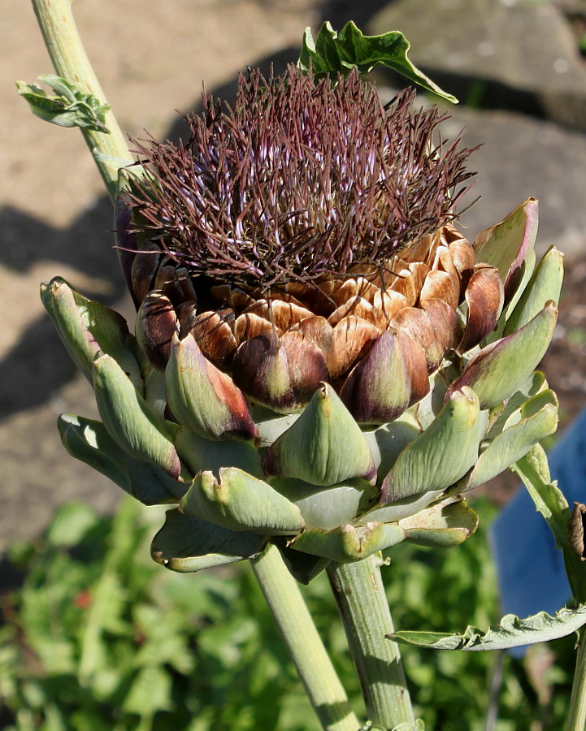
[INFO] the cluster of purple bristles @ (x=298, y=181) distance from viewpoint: 27 centimetres
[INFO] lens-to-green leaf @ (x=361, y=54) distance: 28 centimetres
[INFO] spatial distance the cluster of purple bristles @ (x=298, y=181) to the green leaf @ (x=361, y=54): 4 centimetres
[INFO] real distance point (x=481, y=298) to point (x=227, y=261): 6 centimetres
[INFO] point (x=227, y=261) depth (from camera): 26 centimetres
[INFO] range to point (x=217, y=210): 27 centimetres
